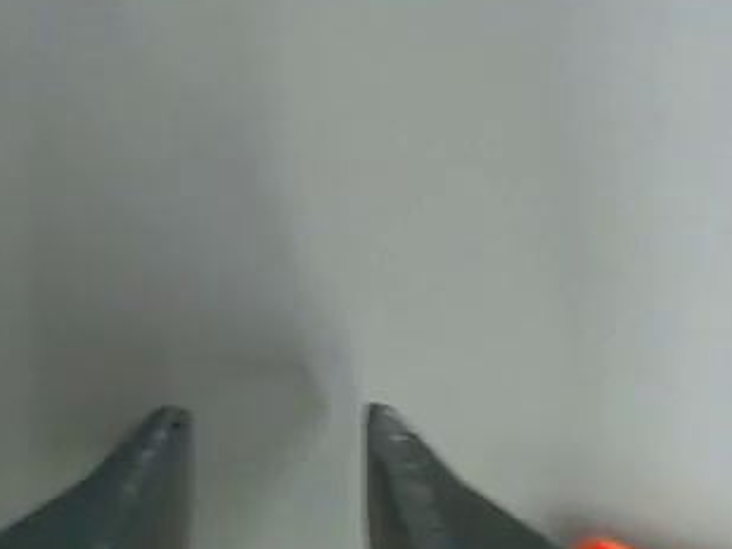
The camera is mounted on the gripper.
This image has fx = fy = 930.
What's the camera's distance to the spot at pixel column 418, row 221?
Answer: 161 millimeters
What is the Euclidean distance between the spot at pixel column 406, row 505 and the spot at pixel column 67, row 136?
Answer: 76 millimeters
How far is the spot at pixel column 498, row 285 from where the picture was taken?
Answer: 168 millimeters
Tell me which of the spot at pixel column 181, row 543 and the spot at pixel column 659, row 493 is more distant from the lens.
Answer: the spot at pixel column 659, row 493
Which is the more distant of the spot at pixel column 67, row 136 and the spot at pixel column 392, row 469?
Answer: the spot at pixel column 67, row 136
